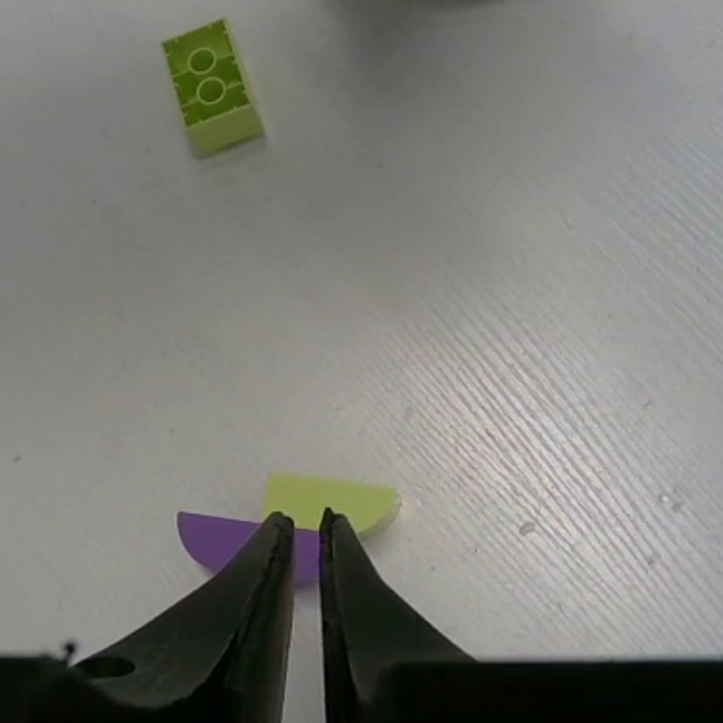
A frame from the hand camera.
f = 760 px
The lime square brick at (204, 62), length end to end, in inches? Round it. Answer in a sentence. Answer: The longest visible dimension of the lime square brick at (204, 62) is 2 inches.
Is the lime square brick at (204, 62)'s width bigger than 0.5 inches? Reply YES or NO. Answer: YES
